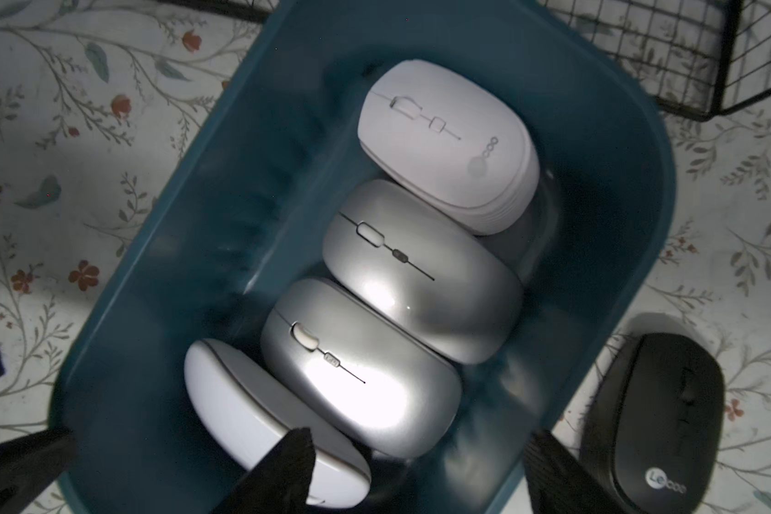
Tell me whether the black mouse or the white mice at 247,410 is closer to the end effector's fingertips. The white mice.
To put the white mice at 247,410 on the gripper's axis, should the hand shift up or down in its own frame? Down.
